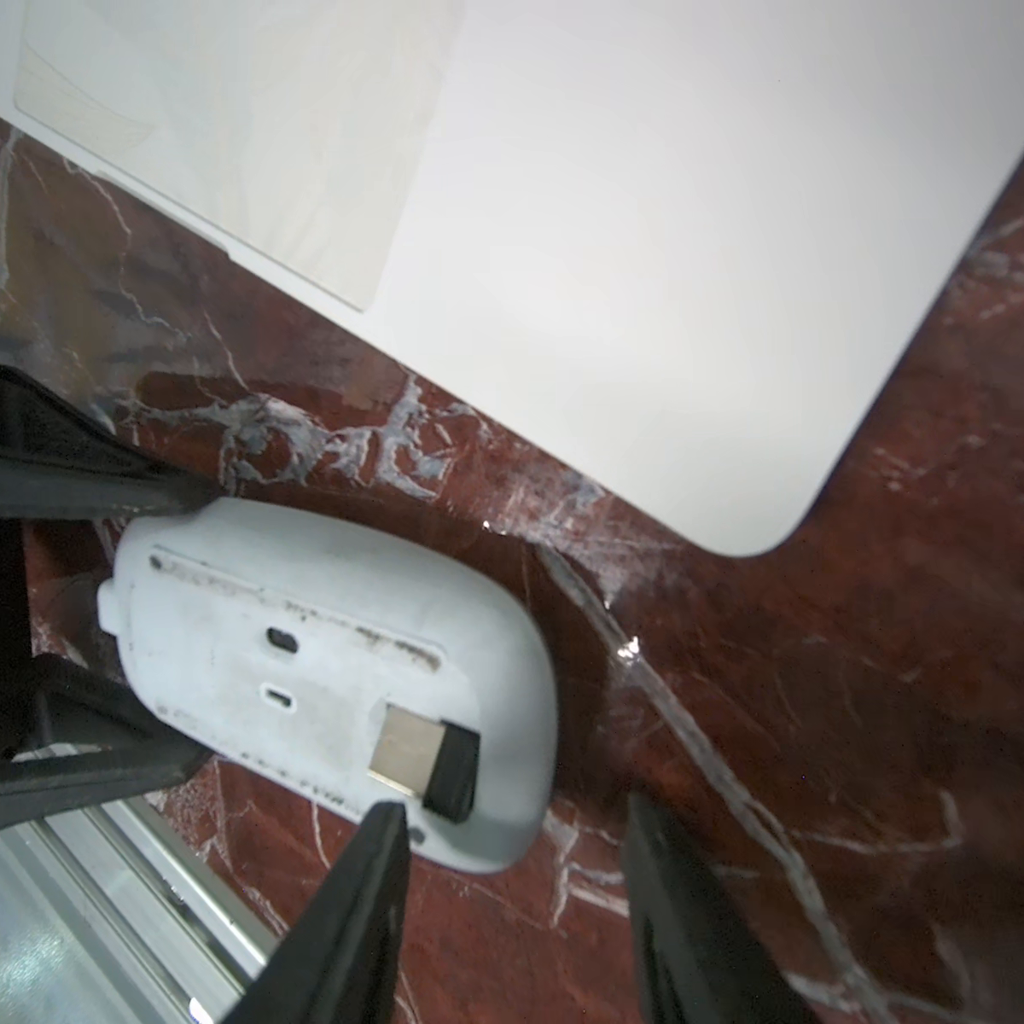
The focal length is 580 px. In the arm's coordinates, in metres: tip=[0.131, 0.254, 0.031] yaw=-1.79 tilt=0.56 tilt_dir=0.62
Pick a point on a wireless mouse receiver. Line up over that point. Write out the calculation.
Wireless mouse receiver: at (422, 753)
Going straight down, the gripper lands at: (529, 817)
Gap right in the picture: about -0.019 m
Gap up in the picture: about 0.010 m
Picture right, in the arm's axes = (cos(yaw), sin(yaw)) = (cos(-1.79), sin(-1.79)) = (-0.217, -0.976)
Picture up, in the arm's axes = (-sin(yaw), cos(yaw)) = (0.976, -0.217)
Move = gap right * picture right + gap up * picture up = -0.019 * (-0.217, -0.976) + 0.010 * (0.976, -0.217) = (0.014, 0.016) m
Goal = tip + move = (0.131, 0.254) + (0.014, 0.016) = (0.145, 0.270) m
Length of the move = sqrt(0.014^2 + 0.016^2) = 0.021 m
Lined up already (within 0.02 m)? 0.021 >= 0.02, so no
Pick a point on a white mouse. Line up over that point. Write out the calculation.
White mouse: at (330, 664)
Going straight down, the gripper lands at: (529, 817)
Gap right in the picture: about -0.039 m
Gap up in the picture: about 0.021 m
Picture right, in the arm's axes = (cos(yaw), sin(yaw)) = (cos(-1.79), sin(-1.79)) = (-0.217, -0.976)
Picture up, in the arm's axes = (-sin(yaw), cos(yaw)) = (0.976, -0.217)
Move = gap right * picture right + gap up * picture up = -0.039 * (-0.217, -0.976) + 0.021 * (0.976, -0.217) = (0.029, 0.034) m
Goal = tip + move = (0.131, 0.254) + (0.029, 0.034) = (0.160, 0.288) m
Length of the move = sqrt(0.029^2 + 0.034^2) = 0.045 m
Lined up already (within 0.02 m)? 0.045 >= 0.02, so no
